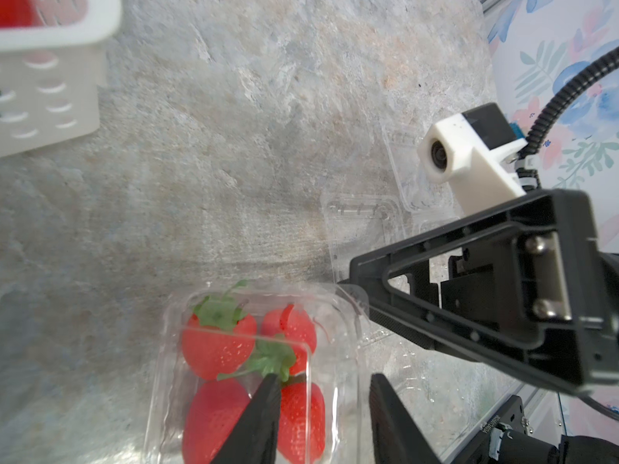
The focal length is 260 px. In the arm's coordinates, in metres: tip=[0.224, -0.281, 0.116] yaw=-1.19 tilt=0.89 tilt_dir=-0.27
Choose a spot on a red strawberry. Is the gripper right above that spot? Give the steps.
Red strawberry: pixel (291, 430)
Spot straight below the gripper: (298, 370)
Offset right in the image ≈ 0.000 m
Offset up in the image ≈ -0.022 m
Image right, in the arm's axes = (cos(yaw), sin(yaw)) = (cos(-1.19), sin(-1.19)) = (0.372, -0.928)
Image up, in the arm's axes = (-sin(yaw), cos(yaw)) = (0.928, 0.372)
Move = offset right × image right + offset up × image up = 0.000 × (0.372, -0.928) + (-0.022) × (0.928, 0.372) = (-0.020, -0.008) m
New position = tip + move = (0.224, -0.281) + (-0.020, -0.008) = (0.204, -0.289) m
Distance to move = √((-0.020)² + (-0.008)²) = 0.022 m
Lined up (within 0.02 m)? 0.022 ≥ 0.02, so no
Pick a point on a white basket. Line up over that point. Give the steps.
White basket: pixel (28, 87)
Spot straight below the gripper: (298, 370)
Offset right in the image ≈ -0.098 m
Offset up in the image ≈ 0.099 m
Image right, in the arm's axes = (cos(yaw), sin(yaw)) = (cos(-1.19), sin(-1.19)) = (0.372, -0.928)
Image up, in the arm's axes = (-sin(yaw), cos(yaw)) = (0.928, 0.372)
Move = offset right × image right + offset up × image up = -0.098 × (0.372, -0.928) + 0.099 × (0.928, 0.372) = (0.055, 0.128) m
New position = tip + move = (0.224, -0.281) + (0.055, 0.128) = (0.279, -0.153) m
Distance to move = √(0.055² + 0.128²) = 0.139 m
Lined up before moving (within 0.02 m)? 0.139 ≥ 0.02, so no
